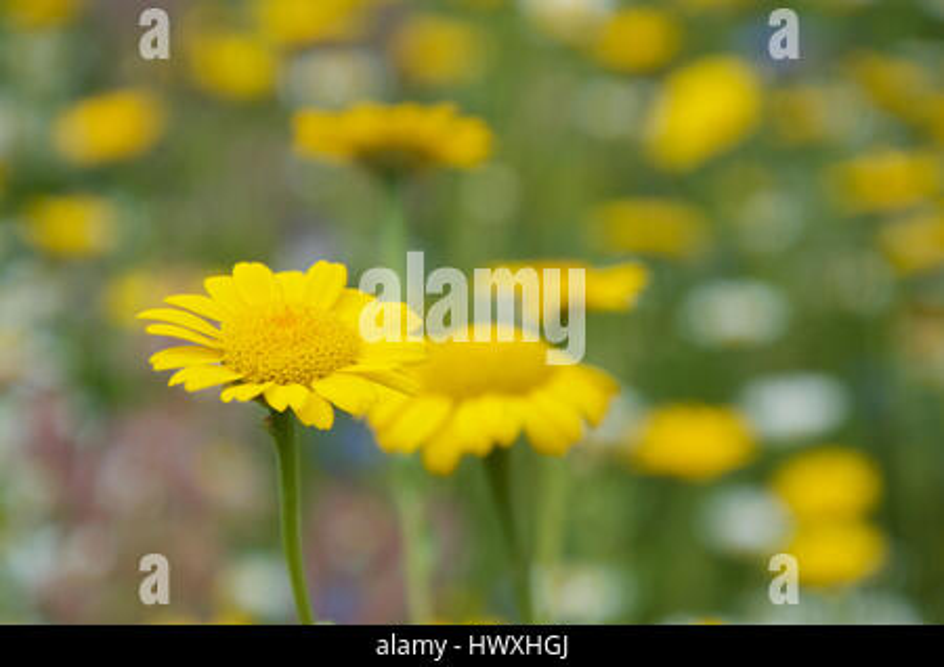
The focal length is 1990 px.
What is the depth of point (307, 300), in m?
0.284
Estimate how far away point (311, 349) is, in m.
0.274
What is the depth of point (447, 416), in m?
0.307
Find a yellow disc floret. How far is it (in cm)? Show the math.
Pixel: (288, 345)
Edges: (223, 345), (359, 345)
Span in the image = 359 − 223 = 136 px
Real span ≈ 1.9 cm
Distance = focal length × real span ÷ span in the image = 1990 × 1.9 ÷ 136 = 27.8 cm
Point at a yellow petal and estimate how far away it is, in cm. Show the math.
Pixel: (181, 319)
Edges: (139, 313), (219, 330)
Span in the image = √((219 − 139)² + (330 − 313)²) = 82 px
Real span ≈ 1.1 cm
Distance = focal length × real span ÷ span in the image = 1990 × 1.1 ÷ 82 = 26.7 cm
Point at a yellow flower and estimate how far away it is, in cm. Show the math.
Pixel: (282, 342)
Edges: (139, 315), (418, 359)
Span in the image = √((418 − 139)² + (359 − 315)²) = 282 px
Real span ≈ 3.9 cm
Distance = focal length × real span ÷ span in the image = 1990 × 3.9 ÷ 282 = 27.5 cm
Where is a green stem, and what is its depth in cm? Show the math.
Pixel: (290, 506)
Edges: (282, 414), (303, 624)
Span in the image = √((303 − 282)² + (624 − 414)²) = 211 px
Real span ≈ 3.0 cm
Distance = focal length × real span ÷ span in the image = 1990 × 3.0 ÷ 211 = 28.3 cm
